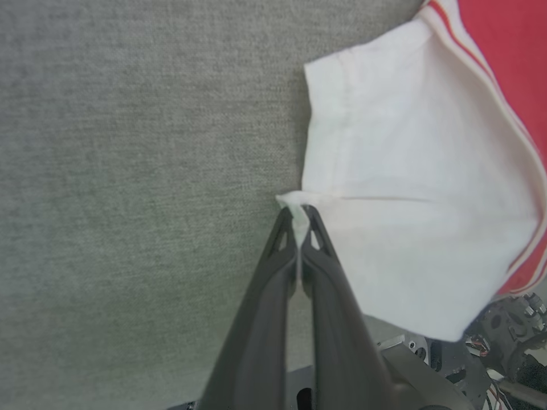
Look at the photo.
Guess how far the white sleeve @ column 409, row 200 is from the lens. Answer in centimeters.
12

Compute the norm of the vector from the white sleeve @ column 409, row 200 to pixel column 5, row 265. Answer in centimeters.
15

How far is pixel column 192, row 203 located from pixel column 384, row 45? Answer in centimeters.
9

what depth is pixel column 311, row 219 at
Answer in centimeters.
9

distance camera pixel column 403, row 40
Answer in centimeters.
10

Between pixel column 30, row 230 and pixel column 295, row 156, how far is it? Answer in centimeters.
9

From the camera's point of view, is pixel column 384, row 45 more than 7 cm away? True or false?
true

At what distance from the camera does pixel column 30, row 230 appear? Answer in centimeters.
9

